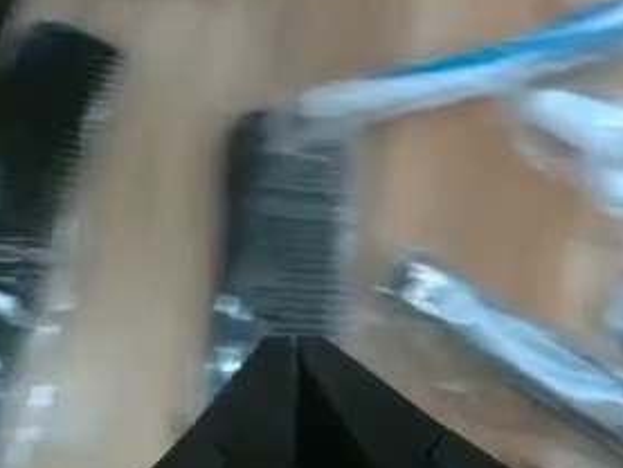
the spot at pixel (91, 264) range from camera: 164 mm
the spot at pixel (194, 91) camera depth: 180 mm
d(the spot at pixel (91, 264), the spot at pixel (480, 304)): 90 mm
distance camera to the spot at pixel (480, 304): 171 mm
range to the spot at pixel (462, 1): 197 mm
